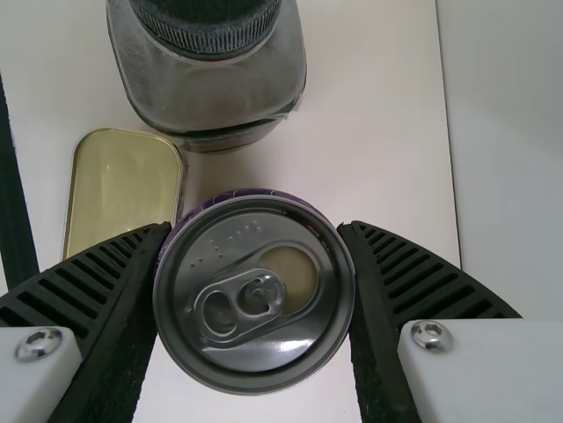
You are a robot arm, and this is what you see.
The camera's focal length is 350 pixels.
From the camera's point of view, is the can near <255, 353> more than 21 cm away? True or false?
false
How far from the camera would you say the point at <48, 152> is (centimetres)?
21.8 cm
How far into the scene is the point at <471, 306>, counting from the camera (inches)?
3.0 in
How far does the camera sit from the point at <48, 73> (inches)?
8.5 in
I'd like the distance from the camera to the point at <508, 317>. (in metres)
0.073 m
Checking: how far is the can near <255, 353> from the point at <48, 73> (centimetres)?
22.4 cm
